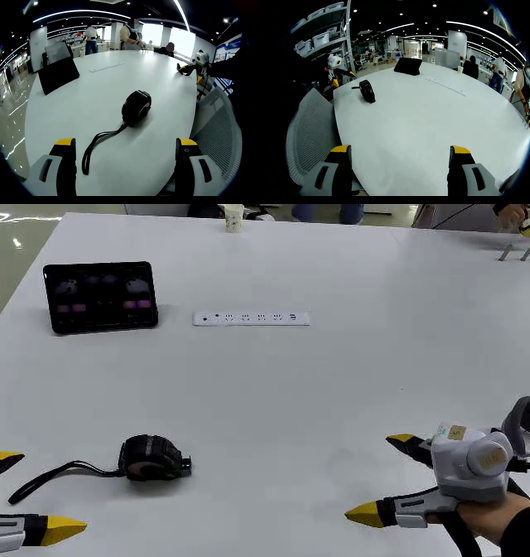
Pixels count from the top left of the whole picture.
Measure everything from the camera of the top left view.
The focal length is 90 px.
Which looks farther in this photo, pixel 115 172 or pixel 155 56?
pixel 155 56

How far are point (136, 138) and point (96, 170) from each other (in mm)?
130

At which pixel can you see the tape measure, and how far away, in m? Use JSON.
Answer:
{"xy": [136, 107], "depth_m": 0.195}

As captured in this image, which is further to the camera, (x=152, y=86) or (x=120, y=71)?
(x=120, y=71)

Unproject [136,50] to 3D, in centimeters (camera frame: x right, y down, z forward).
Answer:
(15.8, -98.4, 150.7)

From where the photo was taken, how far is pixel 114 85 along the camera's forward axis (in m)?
0.387

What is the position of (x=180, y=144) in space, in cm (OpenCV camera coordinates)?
(6.4, 5.5, 8.4)

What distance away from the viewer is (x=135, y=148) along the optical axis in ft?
0.603

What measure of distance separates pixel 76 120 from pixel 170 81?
548 mm

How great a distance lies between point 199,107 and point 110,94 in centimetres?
44.4

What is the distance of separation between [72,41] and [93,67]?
226.07 inches

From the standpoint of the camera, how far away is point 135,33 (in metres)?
1.325

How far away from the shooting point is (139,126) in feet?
0.777

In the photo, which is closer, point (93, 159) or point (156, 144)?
point (93, 159)

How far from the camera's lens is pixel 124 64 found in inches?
25.19

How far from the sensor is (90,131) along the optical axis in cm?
20.3

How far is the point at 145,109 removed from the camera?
0.737 ft

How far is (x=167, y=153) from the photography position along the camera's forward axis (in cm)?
17.3
